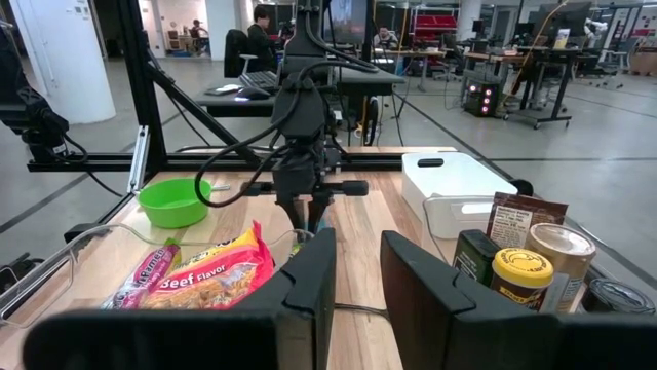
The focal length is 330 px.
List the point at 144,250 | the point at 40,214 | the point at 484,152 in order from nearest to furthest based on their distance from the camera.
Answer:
the point at 144,250, the point at 40,214, the point at 484,152

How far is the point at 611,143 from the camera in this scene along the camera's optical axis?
390.3 centimetres

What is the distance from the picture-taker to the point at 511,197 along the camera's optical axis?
0.416 m

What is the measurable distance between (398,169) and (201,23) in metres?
5.470

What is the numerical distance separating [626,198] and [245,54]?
3458 mm

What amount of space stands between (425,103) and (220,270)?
5.476m

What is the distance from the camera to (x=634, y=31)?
15.885ft

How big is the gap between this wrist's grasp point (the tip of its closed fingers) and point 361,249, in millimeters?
417

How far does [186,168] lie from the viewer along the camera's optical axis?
781 millimetres

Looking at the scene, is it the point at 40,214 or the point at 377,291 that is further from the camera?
the point at 40,214

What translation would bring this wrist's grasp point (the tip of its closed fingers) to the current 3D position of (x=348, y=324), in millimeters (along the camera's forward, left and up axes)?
(275, -12, -140)

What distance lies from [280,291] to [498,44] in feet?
18.448

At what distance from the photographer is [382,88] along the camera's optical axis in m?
1.305

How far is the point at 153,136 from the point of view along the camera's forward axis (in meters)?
0.736

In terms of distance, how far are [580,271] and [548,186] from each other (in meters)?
2.996

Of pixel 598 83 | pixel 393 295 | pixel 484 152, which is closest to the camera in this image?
pixel 393 295

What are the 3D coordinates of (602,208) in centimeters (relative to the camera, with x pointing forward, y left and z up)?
(251.8, -208.1, -16.1)

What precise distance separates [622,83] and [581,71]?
3.395ft

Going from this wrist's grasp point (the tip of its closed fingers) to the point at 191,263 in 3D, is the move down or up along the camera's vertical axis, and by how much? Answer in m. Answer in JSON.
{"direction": "down", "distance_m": 0.049}

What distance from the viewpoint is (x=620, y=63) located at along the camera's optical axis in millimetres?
5182

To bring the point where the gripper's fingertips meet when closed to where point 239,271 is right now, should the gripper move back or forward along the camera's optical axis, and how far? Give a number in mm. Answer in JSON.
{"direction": "forward", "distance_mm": 166}

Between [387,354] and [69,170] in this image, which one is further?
[69,170]

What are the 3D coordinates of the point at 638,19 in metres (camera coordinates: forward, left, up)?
(4.804, -4.468, 2.424)

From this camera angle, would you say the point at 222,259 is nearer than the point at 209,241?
Yes

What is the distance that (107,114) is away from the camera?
3762mm

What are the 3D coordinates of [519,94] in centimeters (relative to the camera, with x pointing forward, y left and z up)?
(498.7, -287.5, 139.6)

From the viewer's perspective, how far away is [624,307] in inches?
10.47
